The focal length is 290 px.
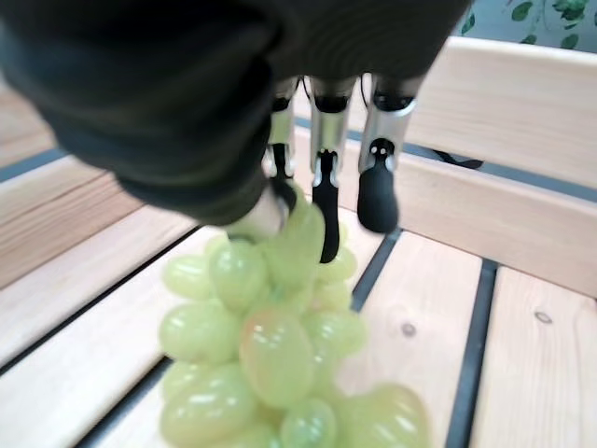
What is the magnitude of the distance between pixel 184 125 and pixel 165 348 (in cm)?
13.0

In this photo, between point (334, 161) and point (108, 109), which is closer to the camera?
point (108, 109)

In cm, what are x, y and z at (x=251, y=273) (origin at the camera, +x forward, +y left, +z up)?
(13.1, 1.4, -1.6)

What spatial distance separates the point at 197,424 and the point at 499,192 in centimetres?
24.5

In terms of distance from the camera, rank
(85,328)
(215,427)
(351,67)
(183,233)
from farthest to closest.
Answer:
1. (183,233)
2. (85,328)
3. (215,427)
4. (351,67)

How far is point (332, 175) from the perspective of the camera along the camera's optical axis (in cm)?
13.1

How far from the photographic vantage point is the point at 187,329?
14.3cm

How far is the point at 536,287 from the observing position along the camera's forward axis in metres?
0.22

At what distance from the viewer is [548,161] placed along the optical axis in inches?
7.71

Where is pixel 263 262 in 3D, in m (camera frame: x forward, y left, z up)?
(0.131, 0.009, -0.011)

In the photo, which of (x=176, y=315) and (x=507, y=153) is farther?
(x=507, y=153)

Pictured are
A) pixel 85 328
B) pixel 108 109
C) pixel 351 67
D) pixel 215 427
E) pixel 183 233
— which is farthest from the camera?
pixel 183 233

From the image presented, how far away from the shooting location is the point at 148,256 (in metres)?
0.24

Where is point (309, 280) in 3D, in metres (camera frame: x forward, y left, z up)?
(0.136, -0.012, -0.019)

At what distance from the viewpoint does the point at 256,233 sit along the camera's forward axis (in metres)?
0.11

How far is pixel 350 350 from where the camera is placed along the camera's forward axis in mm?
161

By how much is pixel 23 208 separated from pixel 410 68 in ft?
0.86

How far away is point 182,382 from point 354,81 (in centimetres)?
14.7

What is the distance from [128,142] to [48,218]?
23.7cm

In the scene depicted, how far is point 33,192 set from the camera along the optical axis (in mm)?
217

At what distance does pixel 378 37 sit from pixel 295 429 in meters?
0.14

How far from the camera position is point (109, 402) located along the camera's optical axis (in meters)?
0.15

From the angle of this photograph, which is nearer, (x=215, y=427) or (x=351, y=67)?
(x=351, y=67)
